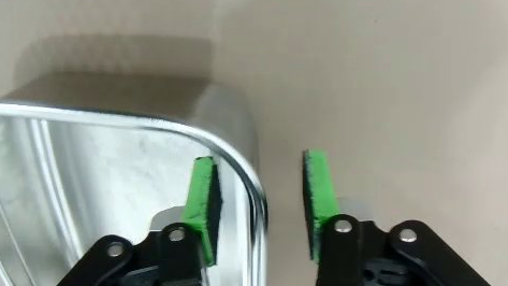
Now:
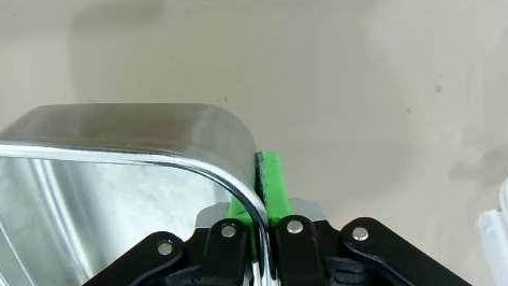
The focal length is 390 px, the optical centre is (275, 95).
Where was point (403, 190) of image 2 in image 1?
out of view
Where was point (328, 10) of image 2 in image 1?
hidden
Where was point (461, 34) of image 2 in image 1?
[498, 253]
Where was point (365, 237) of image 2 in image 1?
on the gripper
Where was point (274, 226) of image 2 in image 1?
on the gripper
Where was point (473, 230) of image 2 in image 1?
out of view
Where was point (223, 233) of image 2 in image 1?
on the gripper
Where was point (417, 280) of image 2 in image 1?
on the gripper
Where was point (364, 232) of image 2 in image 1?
on the gripper
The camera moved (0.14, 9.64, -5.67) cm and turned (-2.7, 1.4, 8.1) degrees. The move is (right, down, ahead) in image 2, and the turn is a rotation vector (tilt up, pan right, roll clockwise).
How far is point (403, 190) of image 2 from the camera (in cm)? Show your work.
Match in image 1: out of view, so can't triangulate
Estimated depth: about 27.3 cm
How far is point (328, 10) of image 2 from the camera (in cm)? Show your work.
Match in image 1: hidden, so can't triangulate
Estimated depth: about 22.2 cm
